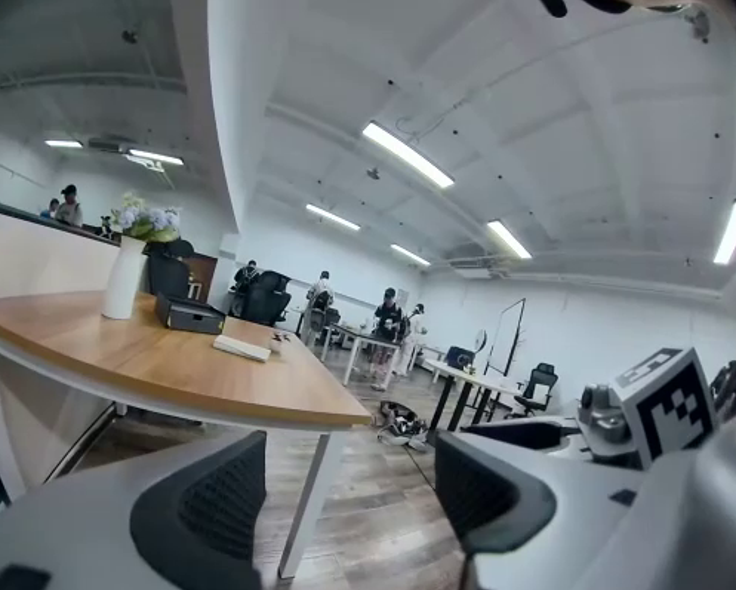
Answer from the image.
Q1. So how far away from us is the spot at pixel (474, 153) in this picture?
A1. roughly 2.88 meters

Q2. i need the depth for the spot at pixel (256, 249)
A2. roughly 4.82 meters

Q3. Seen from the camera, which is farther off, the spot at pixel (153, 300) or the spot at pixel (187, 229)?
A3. the spot at pixel (187, 229)

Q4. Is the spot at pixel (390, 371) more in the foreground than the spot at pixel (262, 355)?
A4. no

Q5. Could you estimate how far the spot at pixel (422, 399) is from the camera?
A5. roughly 3.15 meters

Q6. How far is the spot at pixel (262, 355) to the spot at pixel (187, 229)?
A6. roughly 5.34 meters

